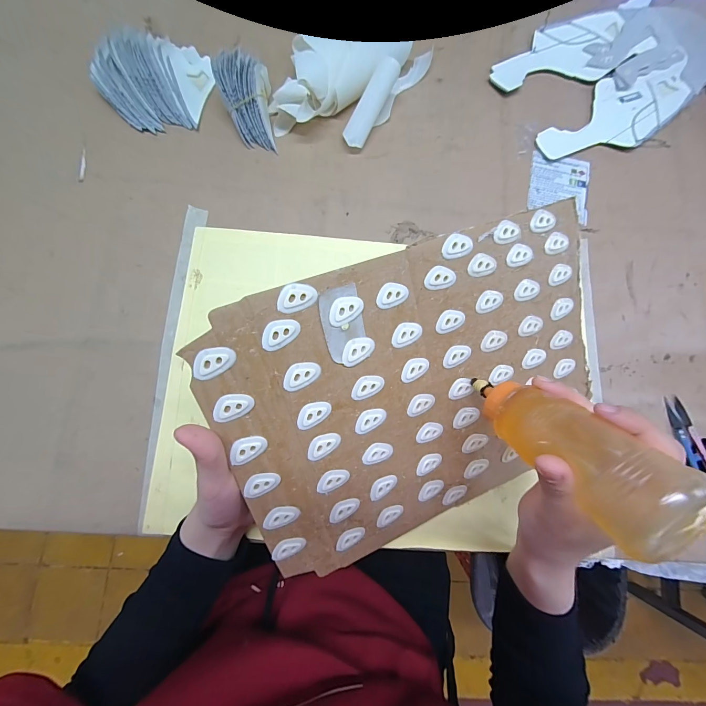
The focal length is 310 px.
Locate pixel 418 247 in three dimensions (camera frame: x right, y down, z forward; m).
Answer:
(0.047, -0.076, 0.226)

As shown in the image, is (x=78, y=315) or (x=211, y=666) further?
(x=78, y=315)

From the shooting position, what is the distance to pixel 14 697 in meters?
0.21

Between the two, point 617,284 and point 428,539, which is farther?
point 617,284

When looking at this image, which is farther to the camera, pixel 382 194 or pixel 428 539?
pixel 382 194

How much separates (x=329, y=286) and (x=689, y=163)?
0.52 meters

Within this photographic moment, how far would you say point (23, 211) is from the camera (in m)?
0.33

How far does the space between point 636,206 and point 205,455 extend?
52.9 centimetres

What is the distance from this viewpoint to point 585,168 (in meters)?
0.39

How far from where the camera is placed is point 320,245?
1.164 feet

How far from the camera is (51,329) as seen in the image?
312mm

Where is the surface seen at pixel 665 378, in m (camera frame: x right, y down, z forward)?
(0.339, 0.028, 0.341)

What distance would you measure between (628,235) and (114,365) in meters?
0.59

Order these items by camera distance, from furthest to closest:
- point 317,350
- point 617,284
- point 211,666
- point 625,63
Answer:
point 625,63
point 617,284
point 211,666
point 317,350

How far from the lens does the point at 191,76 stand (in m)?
0.36

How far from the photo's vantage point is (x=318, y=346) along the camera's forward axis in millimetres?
213

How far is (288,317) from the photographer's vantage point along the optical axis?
0.662ft

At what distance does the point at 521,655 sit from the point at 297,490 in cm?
28.0

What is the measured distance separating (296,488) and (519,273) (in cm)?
24.3

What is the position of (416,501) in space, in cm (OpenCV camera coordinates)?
(5.6, 13.1, 27.7)

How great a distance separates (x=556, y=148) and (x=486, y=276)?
27.4cm

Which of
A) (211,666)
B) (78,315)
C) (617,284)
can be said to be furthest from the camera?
(617,284)

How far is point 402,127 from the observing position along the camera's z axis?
38.1 cm
